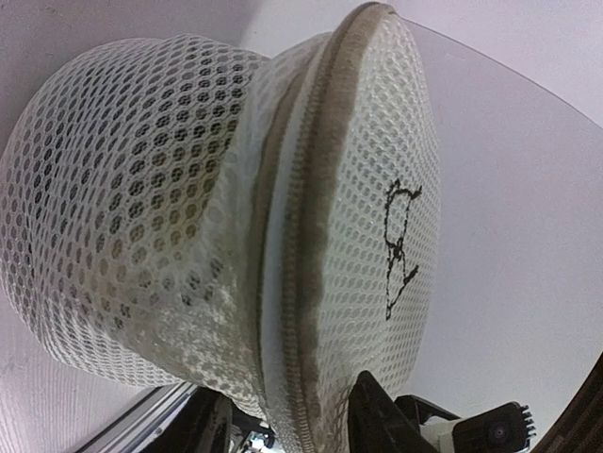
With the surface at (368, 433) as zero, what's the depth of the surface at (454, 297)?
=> 61.0 cm
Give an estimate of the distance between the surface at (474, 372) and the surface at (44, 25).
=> 93.0 cm
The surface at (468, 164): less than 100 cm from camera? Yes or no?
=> yes
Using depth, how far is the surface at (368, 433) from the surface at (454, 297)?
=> 71.8 cm
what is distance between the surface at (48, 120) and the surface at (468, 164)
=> 74.9 cm
